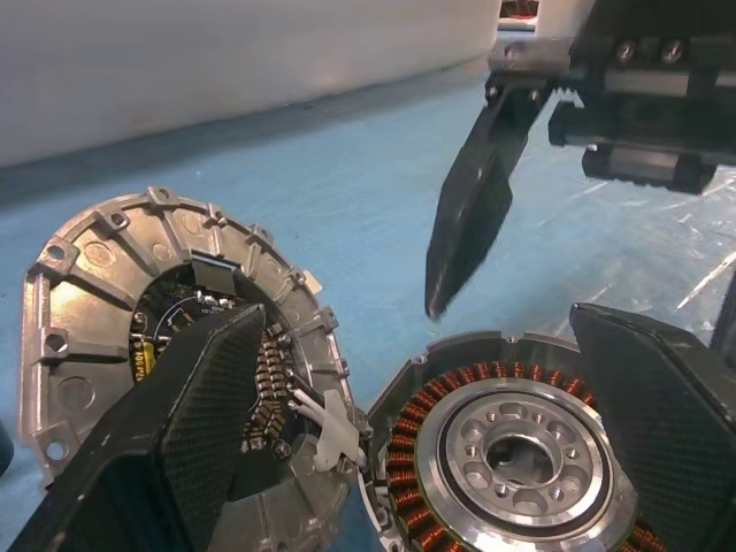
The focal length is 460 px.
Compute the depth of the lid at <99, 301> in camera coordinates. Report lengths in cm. Somewhere near 9.7 cm.
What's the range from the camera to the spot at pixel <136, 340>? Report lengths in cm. It's roughly 10.1 cm from the lens.
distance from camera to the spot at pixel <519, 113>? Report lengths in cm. I'd say 14.1 cm.
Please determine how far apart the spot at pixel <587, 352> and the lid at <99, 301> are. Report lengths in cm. Close to 10.5 cm.
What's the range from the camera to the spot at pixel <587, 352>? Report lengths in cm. The depth is 9.5 cm.
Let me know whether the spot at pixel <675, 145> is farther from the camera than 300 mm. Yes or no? no
